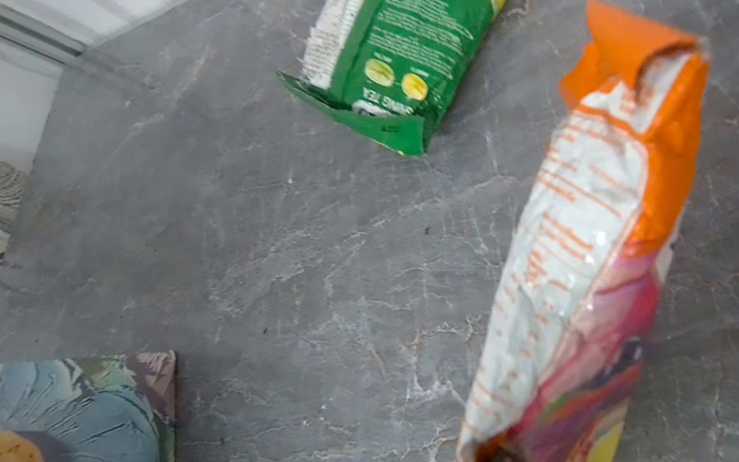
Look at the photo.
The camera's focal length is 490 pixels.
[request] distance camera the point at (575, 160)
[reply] 7.8 centimeters
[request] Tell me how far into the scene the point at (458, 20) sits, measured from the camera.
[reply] 24.5 centimeters
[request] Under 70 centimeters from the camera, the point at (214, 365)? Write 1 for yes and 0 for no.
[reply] 1
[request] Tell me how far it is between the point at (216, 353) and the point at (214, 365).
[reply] 0.7 centimeters
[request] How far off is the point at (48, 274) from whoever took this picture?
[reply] 59.6 centimeters
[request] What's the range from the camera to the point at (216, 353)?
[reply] 36.4 centimeters
